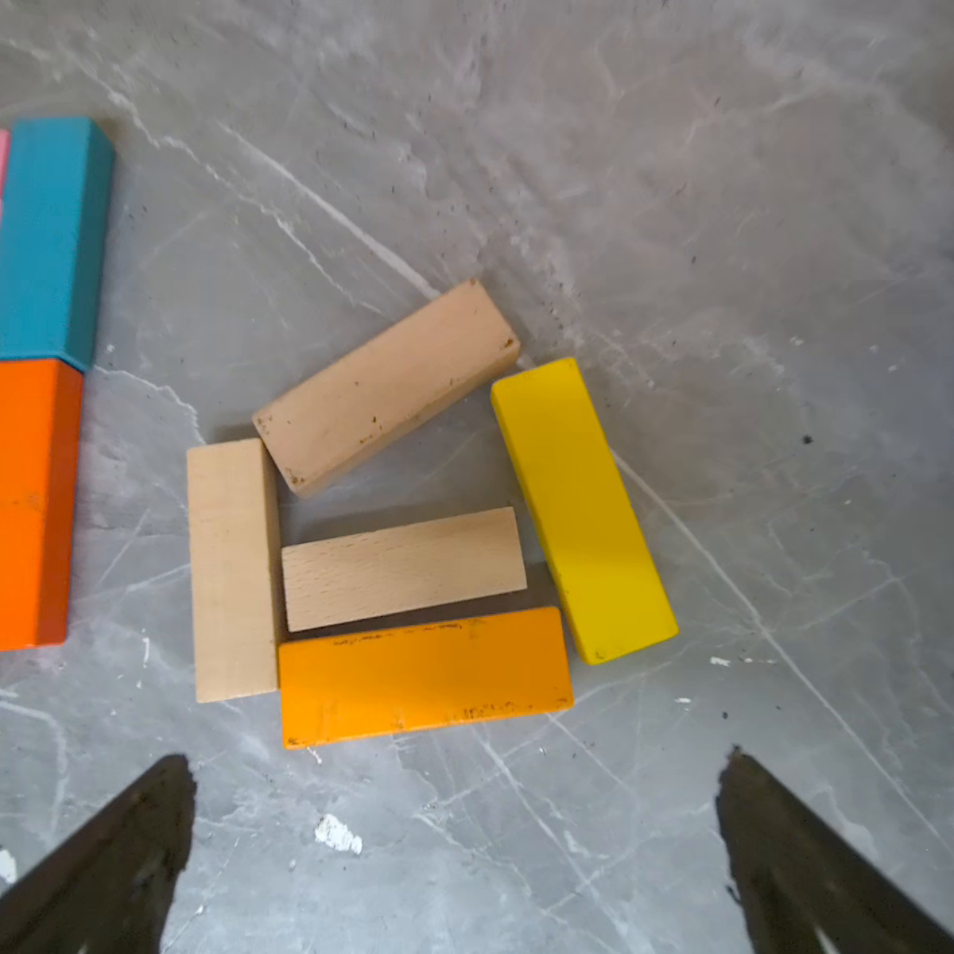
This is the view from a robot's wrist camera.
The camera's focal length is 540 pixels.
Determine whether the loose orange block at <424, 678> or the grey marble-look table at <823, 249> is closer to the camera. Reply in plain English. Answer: the loose orange block
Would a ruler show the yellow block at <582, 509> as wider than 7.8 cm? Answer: no
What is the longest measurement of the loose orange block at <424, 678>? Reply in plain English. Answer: It's about 8.9 cm long.
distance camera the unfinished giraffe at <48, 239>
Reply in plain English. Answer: The unfinished giraffe at <48, 239> sits about 19.5 cm away.
